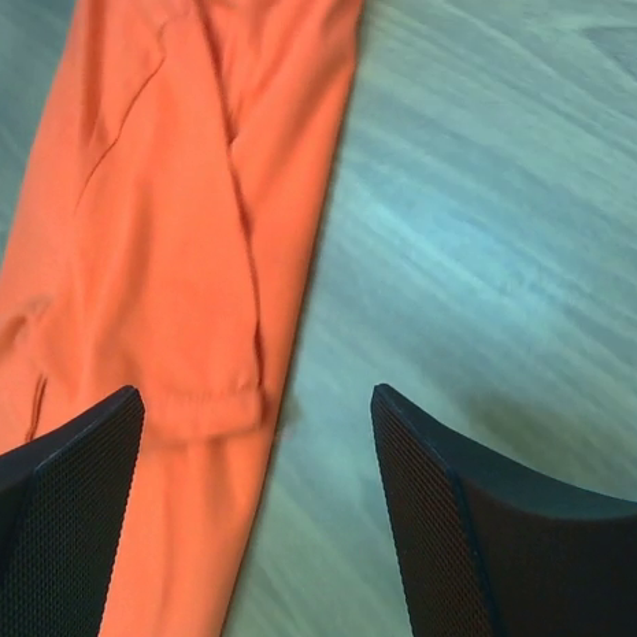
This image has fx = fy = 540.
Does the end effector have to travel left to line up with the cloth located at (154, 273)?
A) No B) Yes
B
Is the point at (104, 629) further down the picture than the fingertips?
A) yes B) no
A
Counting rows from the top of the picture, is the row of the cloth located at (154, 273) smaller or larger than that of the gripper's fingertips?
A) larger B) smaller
B
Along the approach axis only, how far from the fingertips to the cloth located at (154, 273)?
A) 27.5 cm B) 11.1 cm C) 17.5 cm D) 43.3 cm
B
